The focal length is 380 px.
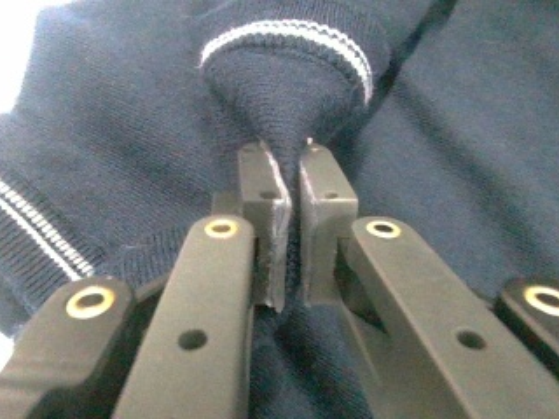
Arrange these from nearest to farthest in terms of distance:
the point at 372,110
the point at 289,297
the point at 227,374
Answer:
the point at 227,374, the point at 289,297, the point at 372,110

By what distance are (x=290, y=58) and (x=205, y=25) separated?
0.040 meters

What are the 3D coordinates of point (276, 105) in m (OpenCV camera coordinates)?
(-0.001, -0.031, 0.114)

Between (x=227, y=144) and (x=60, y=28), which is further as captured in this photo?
(x=60, y=28)

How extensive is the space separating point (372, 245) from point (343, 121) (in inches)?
3.03

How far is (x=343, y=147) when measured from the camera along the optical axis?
18.0cm

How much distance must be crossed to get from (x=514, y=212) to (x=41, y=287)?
18.9 centimetres

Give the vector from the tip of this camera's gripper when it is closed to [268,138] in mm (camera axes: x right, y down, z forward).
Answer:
(-1, -16, 5)

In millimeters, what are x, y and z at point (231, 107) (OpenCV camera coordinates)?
(-16, -34, 125)

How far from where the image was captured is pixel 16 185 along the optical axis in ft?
0.383

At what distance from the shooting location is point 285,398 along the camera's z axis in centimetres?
13.3

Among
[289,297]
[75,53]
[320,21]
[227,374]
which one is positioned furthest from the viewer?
[75,53]

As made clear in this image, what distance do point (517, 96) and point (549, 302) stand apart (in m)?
0.178

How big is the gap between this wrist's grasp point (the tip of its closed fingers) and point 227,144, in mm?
31

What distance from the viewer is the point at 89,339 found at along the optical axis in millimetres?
55

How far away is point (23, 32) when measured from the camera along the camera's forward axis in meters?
0.196

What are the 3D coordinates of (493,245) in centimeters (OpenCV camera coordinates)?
(9.4, 1.6, 17.2)

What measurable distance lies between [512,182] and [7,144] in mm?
209

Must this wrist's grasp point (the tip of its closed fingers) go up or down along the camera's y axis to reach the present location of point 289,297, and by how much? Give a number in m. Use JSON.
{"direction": "down", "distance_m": 0.029}

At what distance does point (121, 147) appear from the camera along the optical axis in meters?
0.137

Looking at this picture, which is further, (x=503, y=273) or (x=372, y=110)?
(x=372, y=110)

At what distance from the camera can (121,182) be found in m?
0.131

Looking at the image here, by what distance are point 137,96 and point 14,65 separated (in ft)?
0.324

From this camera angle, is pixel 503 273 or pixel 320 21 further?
pixel 503 273

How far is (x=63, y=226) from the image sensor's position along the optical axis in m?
0.115

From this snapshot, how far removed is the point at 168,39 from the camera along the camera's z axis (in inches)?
6.27

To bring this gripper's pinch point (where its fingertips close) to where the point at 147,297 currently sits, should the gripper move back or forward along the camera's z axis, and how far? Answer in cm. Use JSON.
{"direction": "back", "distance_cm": 3.6}
